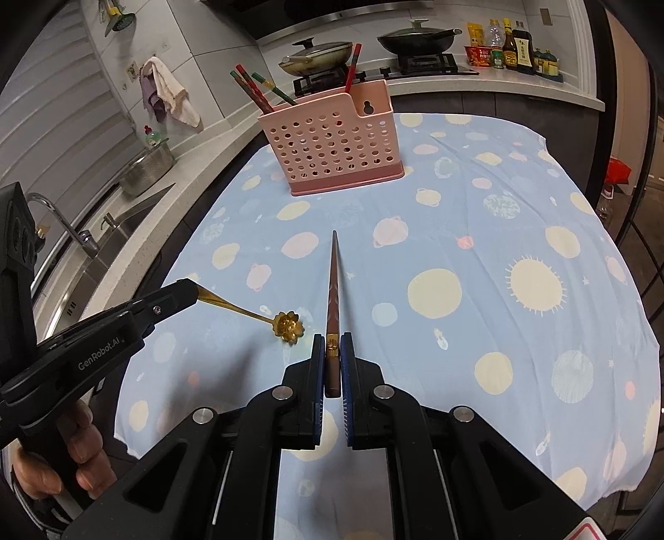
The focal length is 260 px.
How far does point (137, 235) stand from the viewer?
0.417 metres

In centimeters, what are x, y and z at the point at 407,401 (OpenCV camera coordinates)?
(2.2, 3.7, 6.9)

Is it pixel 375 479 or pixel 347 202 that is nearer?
pixel 375 479

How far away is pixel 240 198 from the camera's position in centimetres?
45.3

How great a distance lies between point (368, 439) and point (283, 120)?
36.1 cm

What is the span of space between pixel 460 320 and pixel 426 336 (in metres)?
0.033

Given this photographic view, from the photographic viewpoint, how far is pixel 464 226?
259 millimetres

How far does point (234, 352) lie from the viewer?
9.64 inches

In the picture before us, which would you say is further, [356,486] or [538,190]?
[538,190]

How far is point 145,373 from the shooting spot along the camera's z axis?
0.860 feet

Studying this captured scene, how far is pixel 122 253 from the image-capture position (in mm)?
389

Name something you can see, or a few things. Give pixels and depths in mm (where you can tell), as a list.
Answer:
- metal colander (146,169): 661 mm
- gold spoon (265,317): 256 mm
- dark brown chopstick (334,287)
- sink (107,233)
- tablecloth (477,233): 249 mm
- pink perforated utensil holder (332,154): 336 mm

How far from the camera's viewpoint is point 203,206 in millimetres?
534

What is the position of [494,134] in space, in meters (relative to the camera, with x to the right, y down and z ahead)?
(0.324, -0.292, 0.382)

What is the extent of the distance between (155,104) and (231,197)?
706mm

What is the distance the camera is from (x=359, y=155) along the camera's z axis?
33.4cm

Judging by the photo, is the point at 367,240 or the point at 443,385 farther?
the point at 367,240

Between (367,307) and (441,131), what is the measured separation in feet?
1.383
